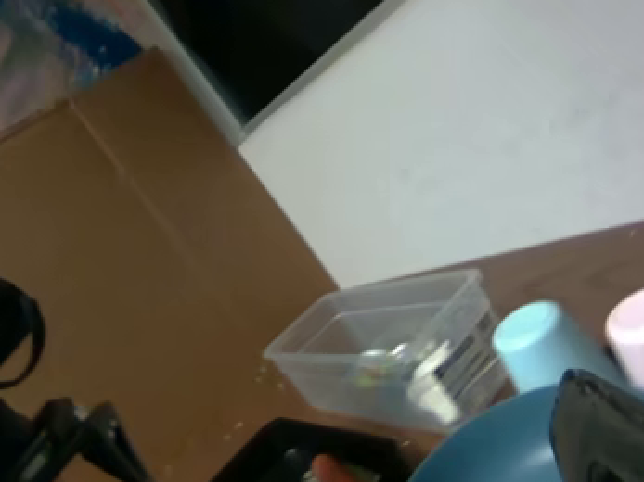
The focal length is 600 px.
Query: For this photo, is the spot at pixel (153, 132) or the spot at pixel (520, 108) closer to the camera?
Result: the spot at pixel (520, 108)
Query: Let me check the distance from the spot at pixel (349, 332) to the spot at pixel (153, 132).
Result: 0.534 m
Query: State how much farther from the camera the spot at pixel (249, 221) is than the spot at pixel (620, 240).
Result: 0.454 m
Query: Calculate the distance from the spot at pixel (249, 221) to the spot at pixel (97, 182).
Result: 0.294 m
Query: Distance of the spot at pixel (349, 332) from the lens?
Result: 0.851 m
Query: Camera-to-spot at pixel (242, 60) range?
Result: 1.041 m
